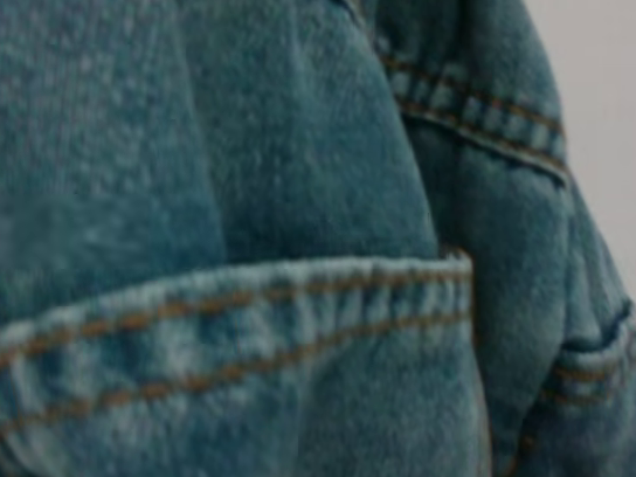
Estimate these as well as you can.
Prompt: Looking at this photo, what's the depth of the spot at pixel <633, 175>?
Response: I'd say 32.6 cm.

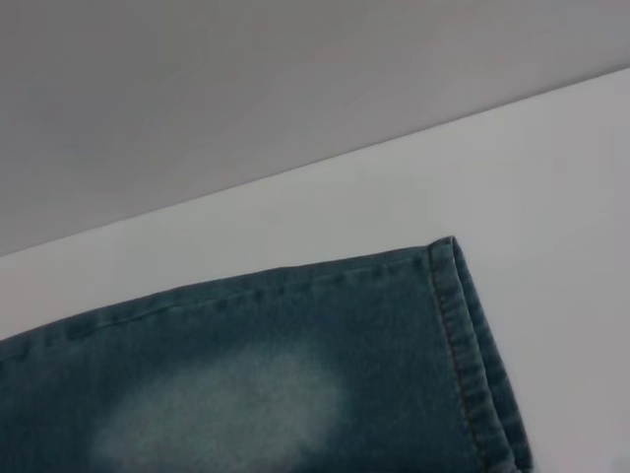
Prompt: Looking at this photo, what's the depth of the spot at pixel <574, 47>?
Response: I'd say 43.1 cm.

